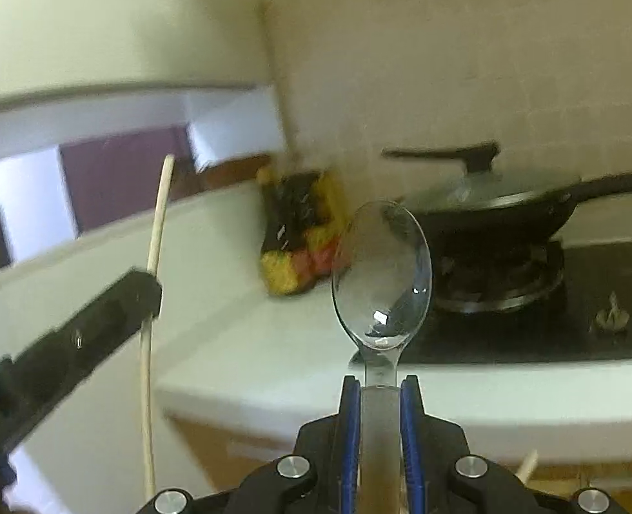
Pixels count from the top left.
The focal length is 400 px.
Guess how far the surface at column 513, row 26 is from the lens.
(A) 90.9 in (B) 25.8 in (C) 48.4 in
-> B
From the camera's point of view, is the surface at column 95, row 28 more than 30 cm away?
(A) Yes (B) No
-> A
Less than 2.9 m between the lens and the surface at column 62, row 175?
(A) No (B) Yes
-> B
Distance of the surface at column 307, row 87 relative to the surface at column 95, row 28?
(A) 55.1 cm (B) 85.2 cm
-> A
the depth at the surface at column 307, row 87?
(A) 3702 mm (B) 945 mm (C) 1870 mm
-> B
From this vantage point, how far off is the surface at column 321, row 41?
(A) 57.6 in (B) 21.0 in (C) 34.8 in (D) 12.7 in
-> C
